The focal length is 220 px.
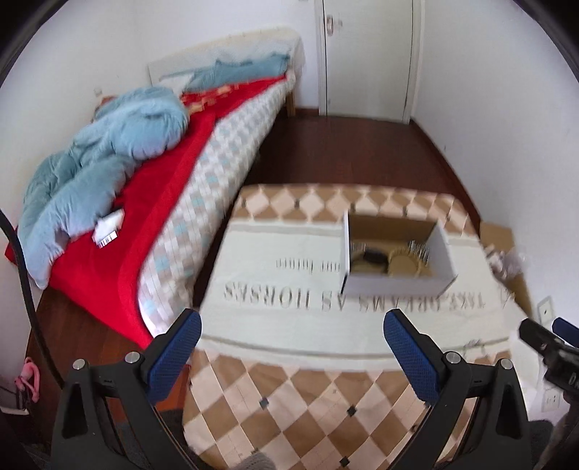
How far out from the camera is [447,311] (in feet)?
0.99

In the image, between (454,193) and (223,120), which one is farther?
(454,193)

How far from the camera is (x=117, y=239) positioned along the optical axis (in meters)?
0.38

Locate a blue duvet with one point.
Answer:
(109,145)

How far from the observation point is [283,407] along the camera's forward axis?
24.3cm

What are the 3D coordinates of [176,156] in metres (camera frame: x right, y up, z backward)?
(-0.351, 0.272, -0.574)

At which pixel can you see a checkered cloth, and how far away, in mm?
[290, 391], 258 mm

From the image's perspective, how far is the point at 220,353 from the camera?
0.30m

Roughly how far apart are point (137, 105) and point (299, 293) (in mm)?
879

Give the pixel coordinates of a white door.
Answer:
(366, 54)

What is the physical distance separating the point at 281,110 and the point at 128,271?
212.5 centimetres

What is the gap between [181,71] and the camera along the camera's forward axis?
148.1cm

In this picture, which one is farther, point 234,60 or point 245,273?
point 234,60

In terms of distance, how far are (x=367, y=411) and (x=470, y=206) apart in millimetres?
1316

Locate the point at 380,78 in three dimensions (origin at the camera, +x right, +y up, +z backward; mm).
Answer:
(822, 1537, -1504)

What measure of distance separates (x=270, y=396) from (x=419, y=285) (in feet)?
0.89

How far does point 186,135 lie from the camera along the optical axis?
26.19 inches

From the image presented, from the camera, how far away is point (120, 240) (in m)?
0.38

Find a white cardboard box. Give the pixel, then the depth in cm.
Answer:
(394, 280), 28.7 cm

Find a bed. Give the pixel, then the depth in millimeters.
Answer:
(203, 174), 552 millimeters

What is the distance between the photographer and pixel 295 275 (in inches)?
14.66

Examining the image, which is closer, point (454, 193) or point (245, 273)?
point (245, 273)
